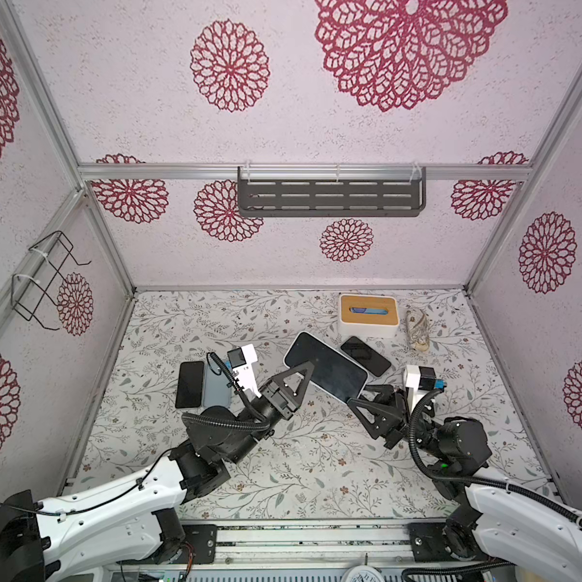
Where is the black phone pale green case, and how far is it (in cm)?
(189, 394), 97.6 cm
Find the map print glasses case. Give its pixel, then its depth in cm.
(418, 326), 109.5 cm
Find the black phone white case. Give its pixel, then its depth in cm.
(333, 369), 63.9 cm
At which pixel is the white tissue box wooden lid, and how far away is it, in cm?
(377, 316), 108.3 cm
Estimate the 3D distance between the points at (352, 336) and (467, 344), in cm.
34.7
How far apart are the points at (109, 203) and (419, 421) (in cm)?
97.6
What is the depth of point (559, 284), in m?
0.902
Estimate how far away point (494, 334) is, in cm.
117.6
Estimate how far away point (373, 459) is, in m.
0.876
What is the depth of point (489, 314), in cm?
119.0
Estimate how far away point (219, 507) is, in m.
0.808
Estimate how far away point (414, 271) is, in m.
1.253
